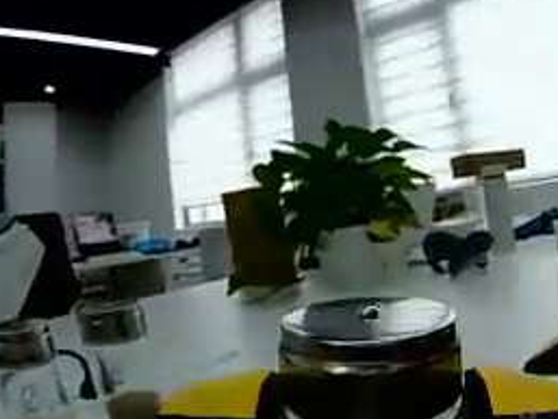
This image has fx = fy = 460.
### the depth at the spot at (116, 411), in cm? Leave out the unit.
31.2

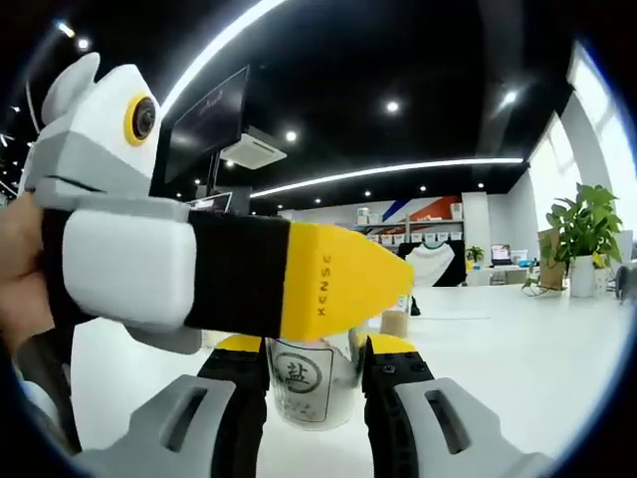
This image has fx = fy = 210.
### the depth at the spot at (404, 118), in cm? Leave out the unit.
254.6

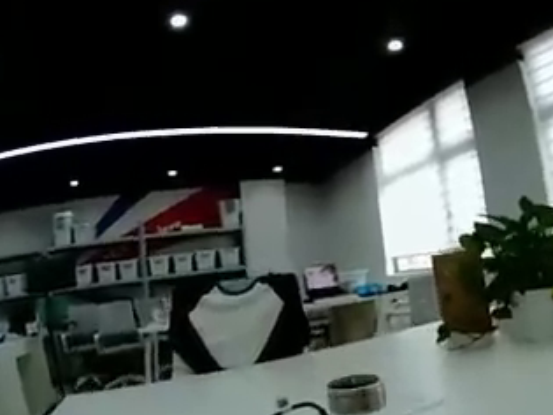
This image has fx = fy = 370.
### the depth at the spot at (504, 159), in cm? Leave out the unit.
254.8

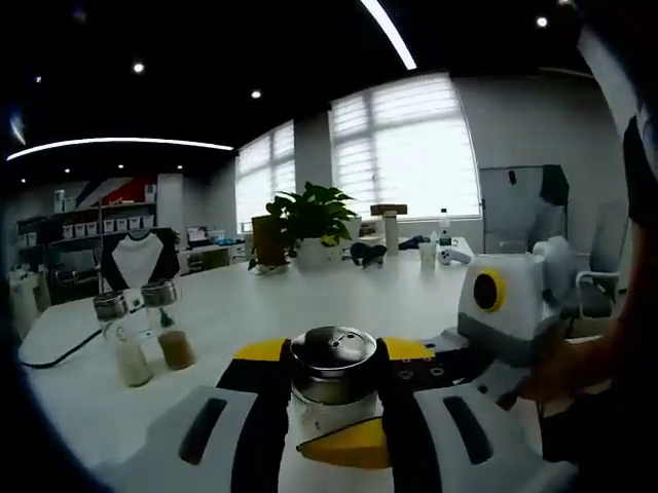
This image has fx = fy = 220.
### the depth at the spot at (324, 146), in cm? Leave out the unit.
270.8

